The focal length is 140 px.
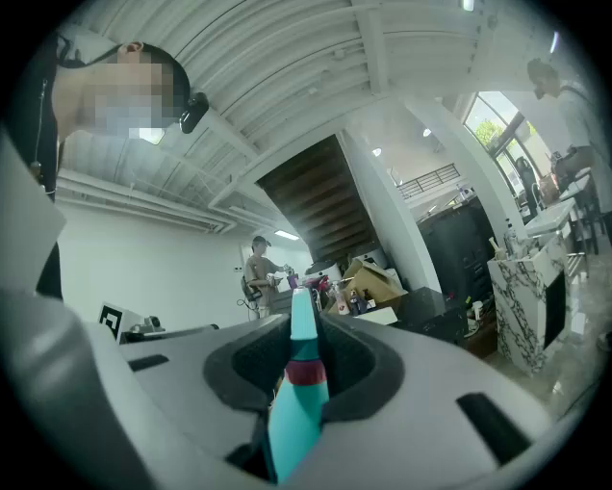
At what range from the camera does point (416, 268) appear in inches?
46.16

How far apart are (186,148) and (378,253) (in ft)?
8.860

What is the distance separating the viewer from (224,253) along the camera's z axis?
2.556 meters

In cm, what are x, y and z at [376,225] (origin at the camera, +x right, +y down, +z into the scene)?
(125.0, -33.9, 240.5)

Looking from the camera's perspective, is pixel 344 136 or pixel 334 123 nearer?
pixel 334 123

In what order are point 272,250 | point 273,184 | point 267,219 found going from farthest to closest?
point 272,250
point 267,219
point 273,184

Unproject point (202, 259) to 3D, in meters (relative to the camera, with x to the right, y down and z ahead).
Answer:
(-1.724, 0.244, 2.122)

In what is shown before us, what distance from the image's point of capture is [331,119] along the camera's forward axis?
4.105 feet

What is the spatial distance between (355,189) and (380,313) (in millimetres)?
1935

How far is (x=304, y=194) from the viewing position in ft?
7.338

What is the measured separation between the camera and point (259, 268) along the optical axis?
1755 millimetres

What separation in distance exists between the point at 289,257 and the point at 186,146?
11.527 feet

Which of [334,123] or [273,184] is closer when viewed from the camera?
[334,123]

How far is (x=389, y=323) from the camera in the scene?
594 mm

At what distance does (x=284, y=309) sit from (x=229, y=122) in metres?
2.009

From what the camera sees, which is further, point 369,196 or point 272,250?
point 272,250

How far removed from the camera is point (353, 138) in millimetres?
1351

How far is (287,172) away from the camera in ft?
6.185

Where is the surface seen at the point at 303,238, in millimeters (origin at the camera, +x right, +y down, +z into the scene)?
(-47, -132, 2838)

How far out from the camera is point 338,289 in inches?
40.69

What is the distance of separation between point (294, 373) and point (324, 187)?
7.490 feet

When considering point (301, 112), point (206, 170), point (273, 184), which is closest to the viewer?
point (301, 112)

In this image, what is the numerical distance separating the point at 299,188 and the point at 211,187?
1332 mm
